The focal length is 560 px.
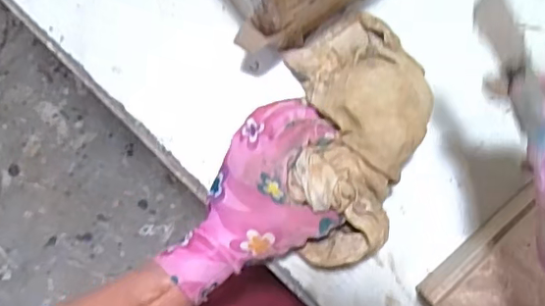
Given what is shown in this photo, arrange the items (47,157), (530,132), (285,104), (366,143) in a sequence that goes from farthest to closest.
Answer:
1. (47,157)
2. (285,104)
3. (366,143)
4. (530,132)

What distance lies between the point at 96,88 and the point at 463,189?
31.7cm

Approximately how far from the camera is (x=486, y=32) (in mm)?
306

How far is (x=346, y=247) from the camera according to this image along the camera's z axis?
41.4 cm

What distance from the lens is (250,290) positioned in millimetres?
622

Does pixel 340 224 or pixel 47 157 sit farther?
pixel 47 157

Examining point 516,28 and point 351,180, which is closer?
point 516,28

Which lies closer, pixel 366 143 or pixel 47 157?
pixel 366 143

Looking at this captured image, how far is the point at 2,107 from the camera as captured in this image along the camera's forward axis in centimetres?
134.6

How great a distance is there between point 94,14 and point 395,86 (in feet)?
0.830

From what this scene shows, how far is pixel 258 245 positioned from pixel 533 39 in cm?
29.9

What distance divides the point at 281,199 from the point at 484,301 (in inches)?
6.63

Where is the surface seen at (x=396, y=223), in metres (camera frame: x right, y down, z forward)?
(0.105, 0.060, 0.459)

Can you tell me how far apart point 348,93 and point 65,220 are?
107.4 centimetres

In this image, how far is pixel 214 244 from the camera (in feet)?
1.360

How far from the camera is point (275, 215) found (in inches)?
15.77

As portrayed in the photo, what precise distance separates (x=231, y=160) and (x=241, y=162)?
1.4cm

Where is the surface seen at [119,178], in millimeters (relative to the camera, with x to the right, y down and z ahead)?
(-341, 63, 1331)

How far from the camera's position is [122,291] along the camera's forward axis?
15.47 inches

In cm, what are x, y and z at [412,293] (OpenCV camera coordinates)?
(11.9, 11.9, 45.1)

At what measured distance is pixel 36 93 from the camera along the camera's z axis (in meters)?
1.338

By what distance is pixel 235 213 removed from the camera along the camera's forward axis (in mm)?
411

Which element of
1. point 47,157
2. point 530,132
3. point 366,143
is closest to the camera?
point 530,132
